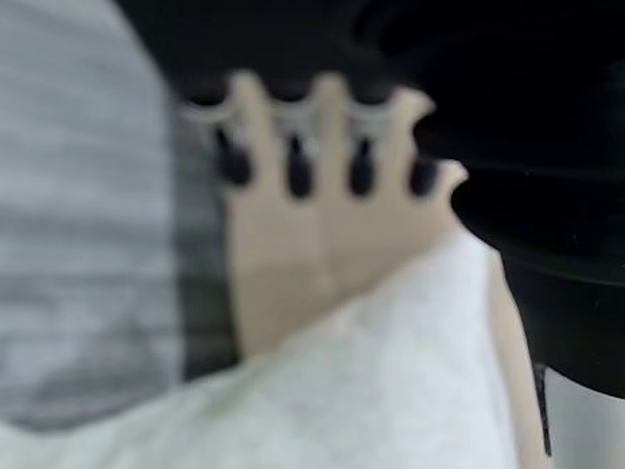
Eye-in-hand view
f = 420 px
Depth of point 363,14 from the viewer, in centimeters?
about 7.1 cm
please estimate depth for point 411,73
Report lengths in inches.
about 2.8 in
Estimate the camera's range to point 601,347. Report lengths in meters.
about 0.069 m
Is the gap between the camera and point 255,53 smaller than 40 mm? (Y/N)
N
